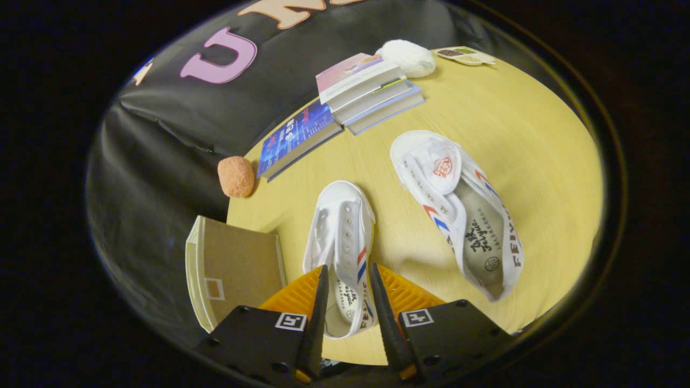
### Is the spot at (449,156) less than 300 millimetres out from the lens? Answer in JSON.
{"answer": true}

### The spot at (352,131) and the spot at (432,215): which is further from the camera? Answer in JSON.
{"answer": "spot at (352,131)"}

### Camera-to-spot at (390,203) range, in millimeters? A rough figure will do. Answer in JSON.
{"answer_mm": 232}

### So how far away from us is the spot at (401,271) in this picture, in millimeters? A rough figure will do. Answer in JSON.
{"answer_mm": 187}

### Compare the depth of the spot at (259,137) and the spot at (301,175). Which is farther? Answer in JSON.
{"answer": "spot at (259,137)"}

